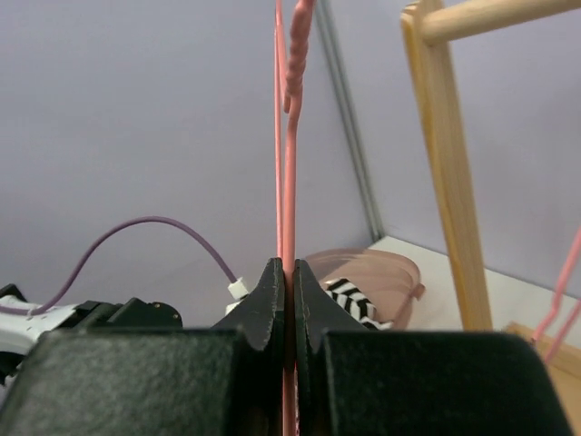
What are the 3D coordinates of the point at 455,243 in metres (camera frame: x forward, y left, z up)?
(0.438, -0.199, -0.027)

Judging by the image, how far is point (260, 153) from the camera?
2.861ft

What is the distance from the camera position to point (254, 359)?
4.3 cm

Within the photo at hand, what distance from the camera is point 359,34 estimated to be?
820 millimetres

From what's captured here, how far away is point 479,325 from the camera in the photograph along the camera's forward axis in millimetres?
508

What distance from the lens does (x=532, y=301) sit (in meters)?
0.714

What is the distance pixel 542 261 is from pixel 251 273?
0.657 meters

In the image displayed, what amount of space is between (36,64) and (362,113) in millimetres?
708

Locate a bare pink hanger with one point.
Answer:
(290, 182)

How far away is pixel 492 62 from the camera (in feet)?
1.993

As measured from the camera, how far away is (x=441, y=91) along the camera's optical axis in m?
0.365

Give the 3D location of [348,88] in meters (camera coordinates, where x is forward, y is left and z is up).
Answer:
(0.932, -0.142, 0.350)

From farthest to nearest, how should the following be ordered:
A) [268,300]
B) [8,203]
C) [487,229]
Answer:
[487,229]
[8,203]
[268,300]

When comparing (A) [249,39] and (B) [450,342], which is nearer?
(B) [450,342]

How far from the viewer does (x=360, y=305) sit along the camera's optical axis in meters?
0.784

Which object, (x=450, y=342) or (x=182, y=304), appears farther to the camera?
(x=182, y=304)

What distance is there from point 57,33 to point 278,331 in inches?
30.42

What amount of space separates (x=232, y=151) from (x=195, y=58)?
21.0 centimetres
